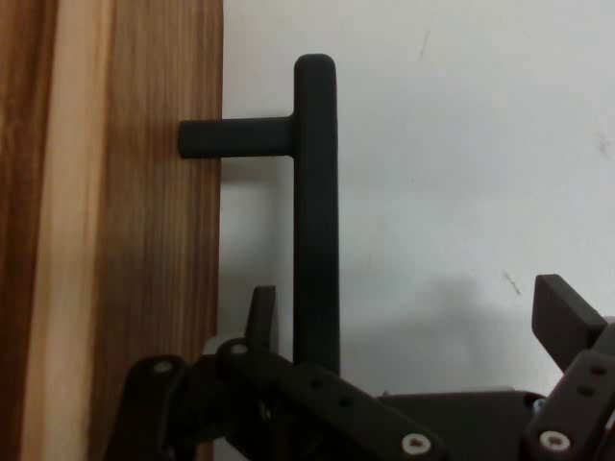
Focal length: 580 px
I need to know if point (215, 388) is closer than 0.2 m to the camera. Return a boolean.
True
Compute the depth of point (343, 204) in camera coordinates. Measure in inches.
About 10.1 in.
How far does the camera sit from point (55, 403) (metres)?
It's about 0.133 m away.
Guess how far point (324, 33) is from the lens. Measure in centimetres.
27.4 cm from the camera.
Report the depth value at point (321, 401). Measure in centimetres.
I'd say 10.9 cm.
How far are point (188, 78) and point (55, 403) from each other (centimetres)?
About 13.0 cm, straight-line.
